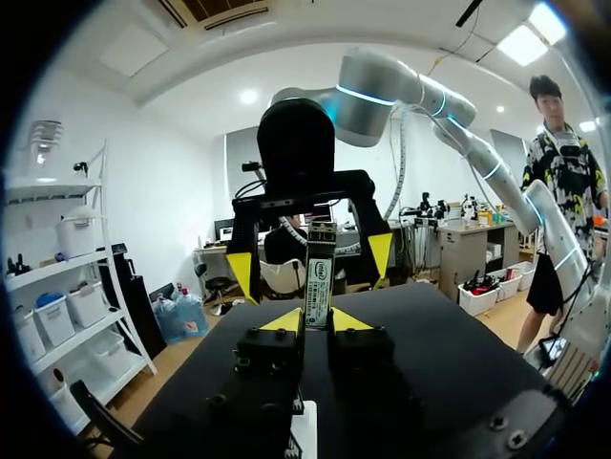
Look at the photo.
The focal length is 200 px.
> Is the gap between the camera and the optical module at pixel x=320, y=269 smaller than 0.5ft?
yes
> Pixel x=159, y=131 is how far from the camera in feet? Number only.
5.7
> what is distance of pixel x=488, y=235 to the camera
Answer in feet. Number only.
4.9
